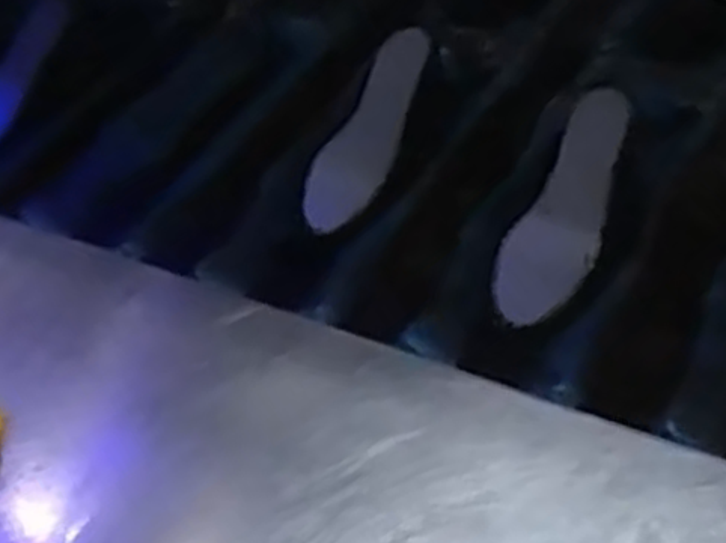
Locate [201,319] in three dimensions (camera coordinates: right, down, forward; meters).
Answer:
(-0.118, 0.035, 0.757)

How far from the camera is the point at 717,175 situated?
35.85 inches

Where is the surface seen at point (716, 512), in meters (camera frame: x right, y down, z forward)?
(0.201, 0.137, 0.593)

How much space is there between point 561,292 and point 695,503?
21.0 centimetres

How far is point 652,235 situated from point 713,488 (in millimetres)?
255

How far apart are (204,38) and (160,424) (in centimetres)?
55.2

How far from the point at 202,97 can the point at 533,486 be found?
23.18 inches

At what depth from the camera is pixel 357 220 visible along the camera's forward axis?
0.87 m

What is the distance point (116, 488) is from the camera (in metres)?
0.67

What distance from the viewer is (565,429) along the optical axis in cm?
65.0

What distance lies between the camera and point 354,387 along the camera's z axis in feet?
2.25

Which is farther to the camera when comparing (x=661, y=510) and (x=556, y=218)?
(x=556, y=218)

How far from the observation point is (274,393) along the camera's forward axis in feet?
2.27

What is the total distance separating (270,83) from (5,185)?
10.96 inches

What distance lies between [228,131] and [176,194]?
100mm

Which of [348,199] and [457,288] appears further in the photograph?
[348,199]

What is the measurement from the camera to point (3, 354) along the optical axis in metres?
0.75

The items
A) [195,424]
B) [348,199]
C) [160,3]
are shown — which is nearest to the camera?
[195,424]

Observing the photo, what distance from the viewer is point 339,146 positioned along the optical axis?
896 mm

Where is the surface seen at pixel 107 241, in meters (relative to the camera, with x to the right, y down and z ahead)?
(-0.216, -0.026, 0.875)

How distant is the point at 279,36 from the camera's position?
109.9 cm

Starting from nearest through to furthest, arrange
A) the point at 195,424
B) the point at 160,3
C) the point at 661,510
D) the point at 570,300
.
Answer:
1. the point at 661,510
2. the point at 195,424
3. the point at 570,300
4. the point at 160,3

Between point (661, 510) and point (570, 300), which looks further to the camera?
point (570, 300)
